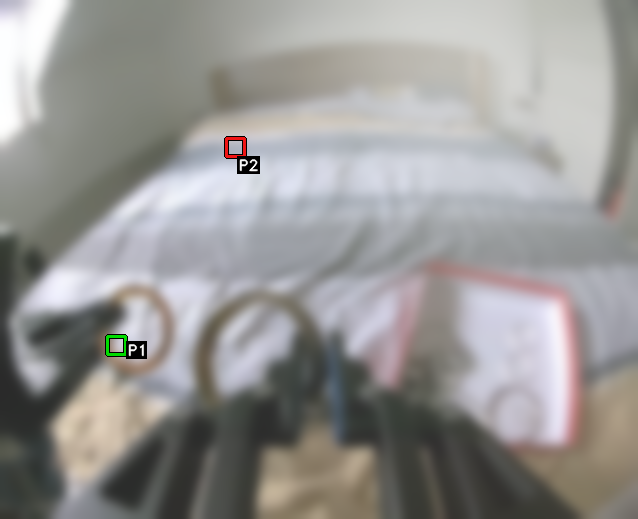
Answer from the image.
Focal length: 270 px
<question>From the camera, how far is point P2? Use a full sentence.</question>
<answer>In this image, the depth of point P2 is roughly 42.7 inches.</answer>
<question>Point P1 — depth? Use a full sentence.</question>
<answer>Point P1 lies at roughly 12.0 inches from the camera.</answer>
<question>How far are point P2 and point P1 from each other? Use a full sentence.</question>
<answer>In the real scene, point P2 and point P1 are separated by 39.7 inches, point to point.</answer>
